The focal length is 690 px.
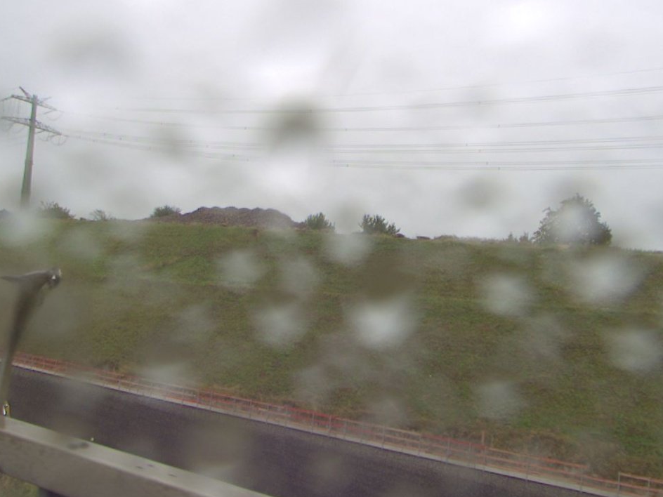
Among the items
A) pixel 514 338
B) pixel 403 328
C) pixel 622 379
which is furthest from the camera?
pixel 403 328

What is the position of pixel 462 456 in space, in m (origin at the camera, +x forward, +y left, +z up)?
(41.28, -7.95, -12.18)

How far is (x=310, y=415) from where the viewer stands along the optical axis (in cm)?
5100

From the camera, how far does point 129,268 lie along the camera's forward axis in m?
3.32

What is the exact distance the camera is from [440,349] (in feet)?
179

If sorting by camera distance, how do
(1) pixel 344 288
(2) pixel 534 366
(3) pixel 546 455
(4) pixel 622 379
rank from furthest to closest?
(1) pixel 344 288 > (2) pixel 534 366 > (4) pixel 622 379 > (3) pixel 546 455

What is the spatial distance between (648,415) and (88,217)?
150ft

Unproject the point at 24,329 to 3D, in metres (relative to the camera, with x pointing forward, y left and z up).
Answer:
(3.06, 1.38, -0.35)

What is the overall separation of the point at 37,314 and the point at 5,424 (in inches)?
1332

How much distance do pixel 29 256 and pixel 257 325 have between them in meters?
63.6

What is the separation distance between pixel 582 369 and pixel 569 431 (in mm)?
6628

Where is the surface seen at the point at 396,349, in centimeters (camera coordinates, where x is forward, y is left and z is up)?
(5601, -526, -799)

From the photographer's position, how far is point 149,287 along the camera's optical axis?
11.0ft

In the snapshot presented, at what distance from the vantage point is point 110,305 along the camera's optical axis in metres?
3.25

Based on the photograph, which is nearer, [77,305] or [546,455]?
[77,305]

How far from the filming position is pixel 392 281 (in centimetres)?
7071

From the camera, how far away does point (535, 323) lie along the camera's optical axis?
178ft

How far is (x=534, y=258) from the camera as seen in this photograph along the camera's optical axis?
220 ft

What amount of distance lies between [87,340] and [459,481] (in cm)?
4113

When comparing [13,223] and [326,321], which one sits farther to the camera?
[326,321]

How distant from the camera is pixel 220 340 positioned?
65254mm

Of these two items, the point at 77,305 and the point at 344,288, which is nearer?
the point at 77,305

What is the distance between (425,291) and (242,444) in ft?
81.2
